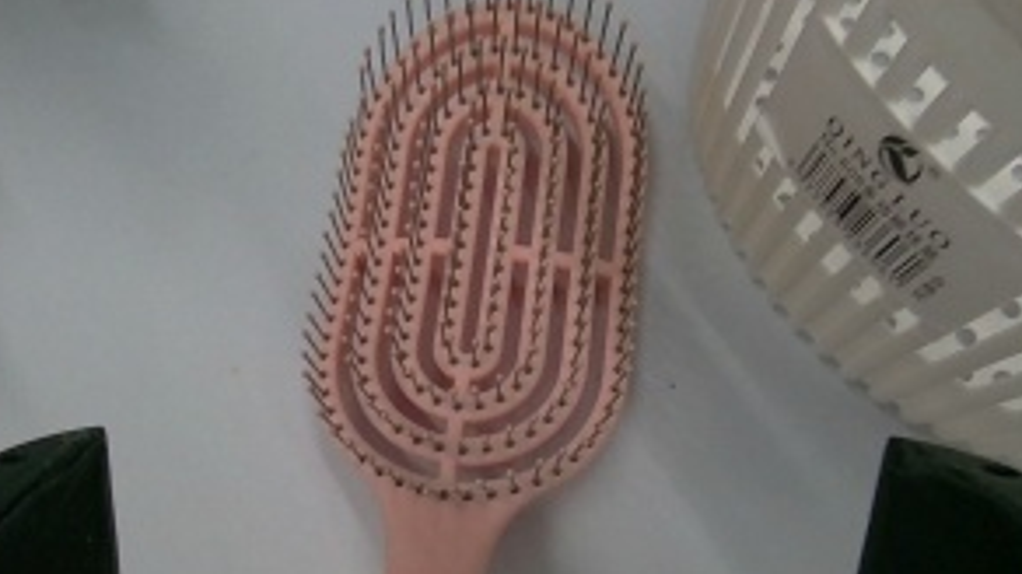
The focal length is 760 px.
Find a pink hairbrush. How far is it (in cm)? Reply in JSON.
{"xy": [474, 320], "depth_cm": 17.3}
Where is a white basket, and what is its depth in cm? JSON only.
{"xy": [922, 106], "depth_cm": 10.3}
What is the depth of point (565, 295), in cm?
17.7
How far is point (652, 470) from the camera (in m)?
0.173
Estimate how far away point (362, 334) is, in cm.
17.7
